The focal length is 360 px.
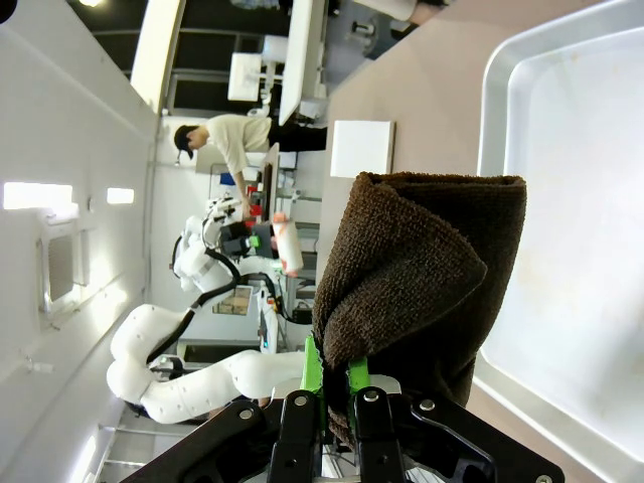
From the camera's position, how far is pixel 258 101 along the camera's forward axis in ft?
16.107

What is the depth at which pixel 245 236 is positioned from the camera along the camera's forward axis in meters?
0.934

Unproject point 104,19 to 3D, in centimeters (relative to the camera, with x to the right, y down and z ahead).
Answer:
(-313.5, -328.2, 387.3)

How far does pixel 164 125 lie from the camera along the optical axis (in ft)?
16.568

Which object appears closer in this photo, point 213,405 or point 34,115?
point 213,405

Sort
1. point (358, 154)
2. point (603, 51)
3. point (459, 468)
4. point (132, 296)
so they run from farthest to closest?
1. point (132, 296)
2. point (358, 154)
3. point (603, 51)
4. point (459, 468)

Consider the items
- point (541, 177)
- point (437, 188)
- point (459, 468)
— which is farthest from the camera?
point (541, 177)

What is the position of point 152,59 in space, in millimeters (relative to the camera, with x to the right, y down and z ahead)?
(-2461, -2726, 4451)

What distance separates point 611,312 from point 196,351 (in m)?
5.724

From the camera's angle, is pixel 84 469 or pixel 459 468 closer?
pixel 459 468

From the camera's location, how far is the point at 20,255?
5.974 feet

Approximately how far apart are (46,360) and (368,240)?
2.955 metres

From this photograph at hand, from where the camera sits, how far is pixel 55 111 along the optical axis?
6.986 ft

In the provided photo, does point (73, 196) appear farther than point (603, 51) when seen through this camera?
Yes

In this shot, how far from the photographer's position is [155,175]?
501.8 cm

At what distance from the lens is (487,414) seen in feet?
1.162

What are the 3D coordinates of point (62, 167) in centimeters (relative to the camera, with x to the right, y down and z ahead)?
(-208.0, -64.5, 238.4)

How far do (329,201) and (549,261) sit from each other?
0.776 metres

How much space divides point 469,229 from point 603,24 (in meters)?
0.270

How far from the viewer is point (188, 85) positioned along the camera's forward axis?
5.070 m

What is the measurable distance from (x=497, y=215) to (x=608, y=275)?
0.201m

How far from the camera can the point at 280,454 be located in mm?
78

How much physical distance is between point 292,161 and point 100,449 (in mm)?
3712
